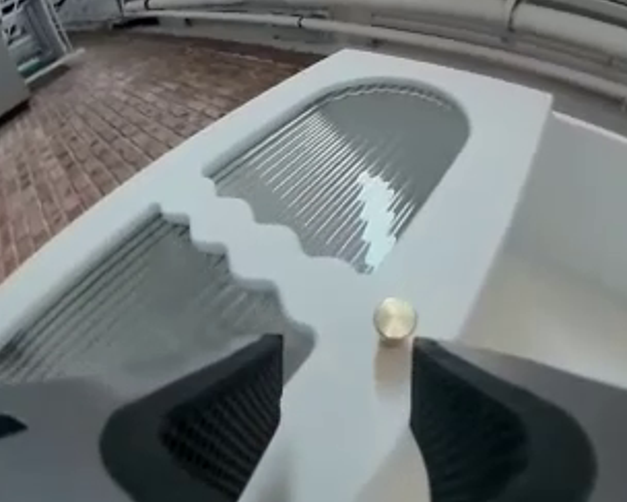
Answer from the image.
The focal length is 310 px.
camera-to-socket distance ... No socket in view.
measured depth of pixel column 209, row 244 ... 0.21 meters.
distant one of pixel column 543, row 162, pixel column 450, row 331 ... Pixel column 543, row 162.
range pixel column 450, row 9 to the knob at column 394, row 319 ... 0.96 meters.
